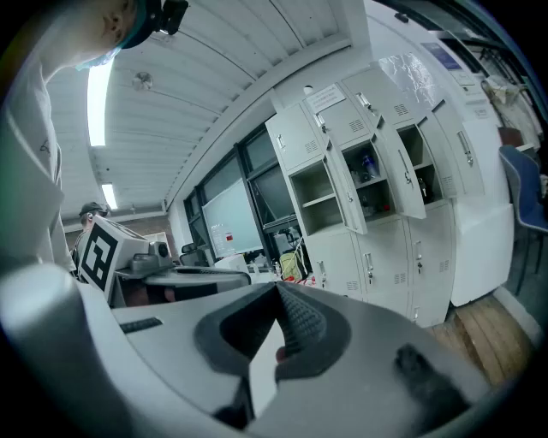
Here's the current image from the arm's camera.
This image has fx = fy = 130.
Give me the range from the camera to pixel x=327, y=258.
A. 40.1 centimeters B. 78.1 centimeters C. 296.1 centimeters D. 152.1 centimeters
B
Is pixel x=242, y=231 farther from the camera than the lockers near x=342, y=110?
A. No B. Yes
B
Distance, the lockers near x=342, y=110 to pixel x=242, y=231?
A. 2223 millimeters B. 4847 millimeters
A
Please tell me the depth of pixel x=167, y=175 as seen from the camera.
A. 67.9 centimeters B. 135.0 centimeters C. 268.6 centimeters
C
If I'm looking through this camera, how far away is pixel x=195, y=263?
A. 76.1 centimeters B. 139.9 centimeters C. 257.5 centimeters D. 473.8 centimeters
C
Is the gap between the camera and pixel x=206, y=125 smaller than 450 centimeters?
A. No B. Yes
B
